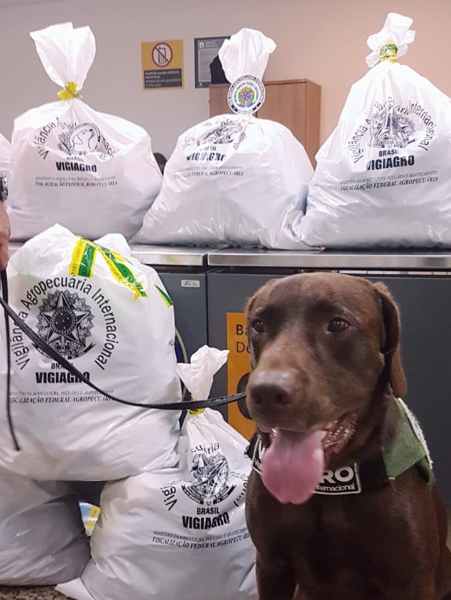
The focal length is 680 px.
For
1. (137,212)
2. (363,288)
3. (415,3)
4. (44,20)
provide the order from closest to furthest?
1. (363,288)
2. (137,212)
3. (415,3)
4. (44,20)

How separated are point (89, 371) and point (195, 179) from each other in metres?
0.66

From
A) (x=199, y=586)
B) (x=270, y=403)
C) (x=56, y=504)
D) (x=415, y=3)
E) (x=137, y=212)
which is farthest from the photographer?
(x=415, y=3)

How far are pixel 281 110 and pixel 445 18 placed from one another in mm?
1373

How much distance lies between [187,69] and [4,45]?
1873 mm

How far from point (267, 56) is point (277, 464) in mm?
1514

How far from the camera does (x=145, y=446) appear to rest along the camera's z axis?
1.54 metres

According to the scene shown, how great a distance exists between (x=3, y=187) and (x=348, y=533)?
91cm

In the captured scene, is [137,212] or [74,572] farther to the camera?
[137,212]

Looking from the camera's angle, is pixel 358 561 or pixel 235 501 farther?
pixel 235 501

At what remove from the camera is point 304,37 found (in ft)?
18.4

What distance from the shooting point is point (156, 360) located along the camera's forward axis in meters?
1.61

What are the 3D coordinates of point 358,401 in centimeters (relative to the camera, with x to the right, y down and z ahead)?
(19, 15, 98)

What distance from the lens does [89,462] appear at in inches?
60.3

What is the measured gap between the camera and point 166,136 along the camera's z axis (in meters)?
6.16

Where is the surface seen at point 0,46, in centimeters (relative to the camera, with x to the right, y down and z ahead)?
(-210, -237, 658)

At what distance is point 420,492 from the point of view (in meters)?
1.05

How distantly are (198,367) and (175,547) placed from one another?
1.31 ft

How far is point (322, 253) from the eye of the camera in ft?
5.72

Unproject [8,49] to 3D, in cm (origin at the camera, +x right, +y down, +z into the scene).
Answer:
(-202, -233, 655)

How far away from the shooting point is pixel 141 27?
6092 millimetres

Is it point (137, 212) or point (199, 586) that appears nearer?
point (199, 586)

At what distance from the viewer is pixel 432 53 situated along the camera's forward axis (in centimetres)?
526
